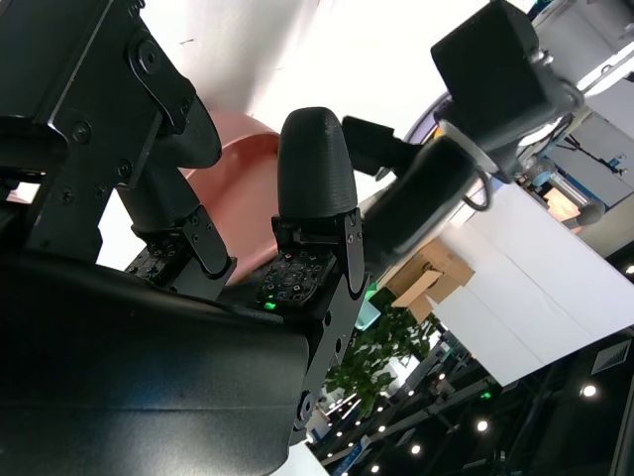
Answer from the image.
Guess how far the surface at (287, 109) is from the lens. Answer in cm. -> ~38.6 cm.
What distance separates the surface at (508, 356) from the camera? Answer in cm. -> ~220.8 cm.
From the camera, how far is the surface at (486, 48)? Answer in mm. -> ~177 mm.
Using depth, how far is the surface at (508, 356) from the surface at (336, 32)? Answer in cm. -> ~230.0 cm.
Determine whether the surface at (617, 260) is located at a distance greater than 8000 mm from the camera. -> No.
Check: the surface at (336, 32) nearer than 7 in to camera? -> No.
